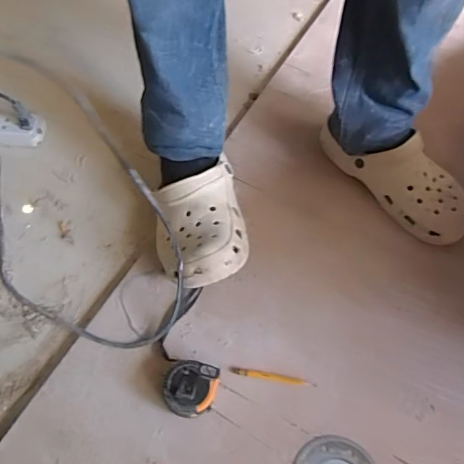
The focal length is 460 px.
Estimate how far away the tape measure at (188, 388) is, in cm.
52.8
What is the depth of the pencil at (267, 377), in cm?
55.6
